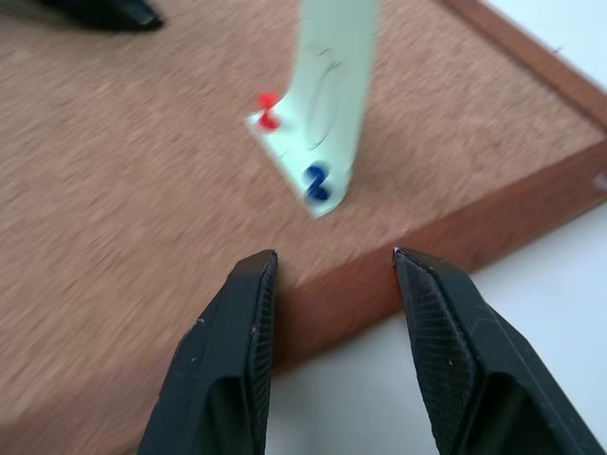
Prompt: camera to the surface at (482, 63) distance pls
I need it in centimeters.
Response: Approximately 16.3 cm

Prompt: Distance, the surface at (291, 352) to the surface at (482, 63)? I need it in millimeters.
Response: Approximately 150 mm

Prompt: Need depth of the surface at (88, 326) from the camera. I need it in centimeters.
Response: Approximately 9.6 cm

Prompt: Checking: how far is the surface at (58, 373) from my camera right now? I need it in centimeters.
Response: Approximately 8.9 cm

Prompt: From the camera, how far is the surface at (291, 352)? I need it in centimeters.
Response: Approximately 9.2 cm

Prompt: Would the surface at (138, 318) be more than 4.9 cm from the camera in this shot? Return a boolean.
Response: True

